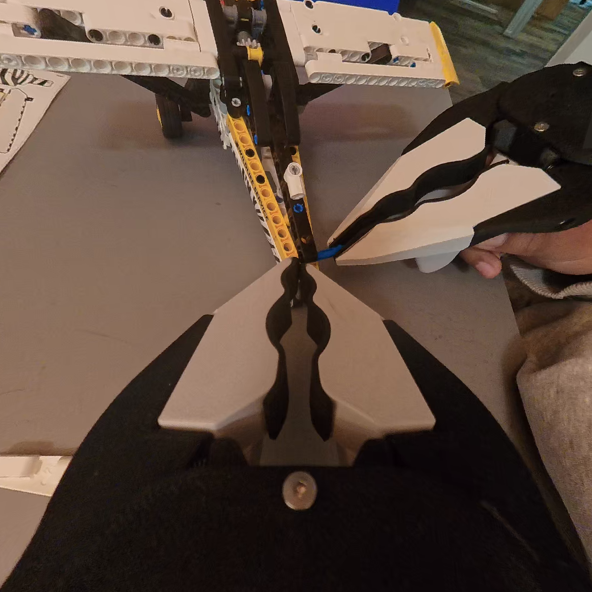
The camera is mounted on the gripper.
the point at (424, 366) or the point at (155, 338) nearer camera:
the point at (424, 366)
closer to camera (the point at (571, 576) vs the point at (197, 380)):
the point at (571, 576)
range to the point at (464, 130):
151 millimetres
straight-line distance the point at (424, 366) to the point at (464, 130):
140 millimetres
depth to the point at (408, 221):
137 millimetres
the point at (68, 419)–the point at (571, 576) distance:
175 millimetres
Euclidean the point at (197, 380)–the point at (155, 338):
101 millimetres
the point at (68, 419) depth from viewpoint:
139 millimetres
